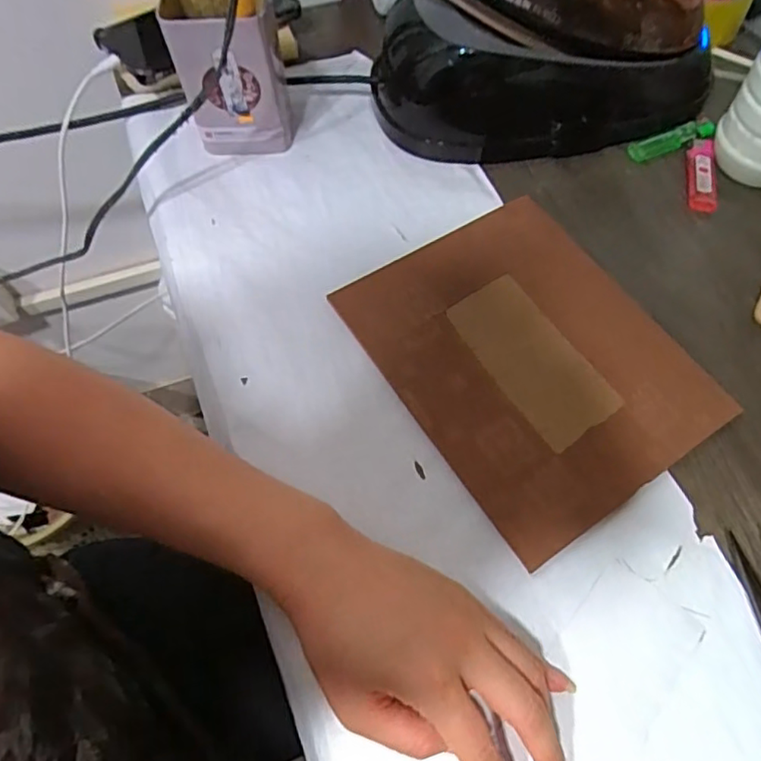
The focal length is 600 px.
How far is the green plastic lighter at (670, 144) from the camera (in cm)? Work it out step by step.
Opposite edges: (629, 157), (715, 125)
Real size ≈ 8.1 cm
Apparent size = √((715 − 629)² + (157 − 125)²) = 92 px
Depth = focal length × real size ÷ apparent size = 600 × 8.1 ÷ 92 = 52.8 cm
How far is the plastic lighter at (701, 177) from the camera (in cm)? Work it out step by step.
Opposite edges: (699, 139), (703, 214)
Real size ≈ 6.3 cm
Apparent size = √((703 − 699)² + (214 − 139)²) = 75 px
Depth = focal length × real size ÷ apparent size = 600 × 6.3 ÷ 75 = 50.4 cm
